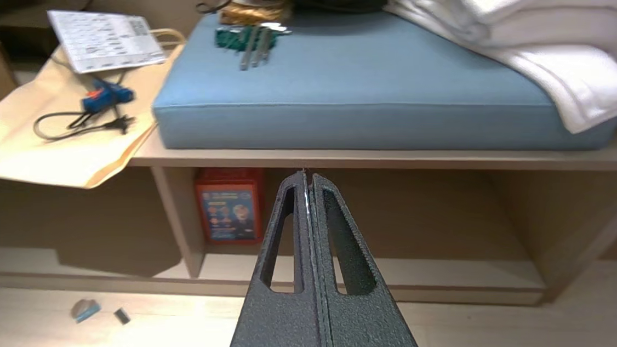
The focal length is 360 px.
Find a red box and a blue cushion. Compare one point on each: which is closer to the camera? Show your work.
Red box: at (227, 187), depth ≈ 76.6 cm
Blue cushion: at (366, 85), depth ≈ 53.5 cm
Comparison: 53.5 < 76.6
Closer to the camera: blue cushion
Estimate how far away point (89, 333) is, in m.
0.803
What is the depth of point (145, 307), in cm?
84.7
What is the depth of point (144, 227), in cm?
92.9
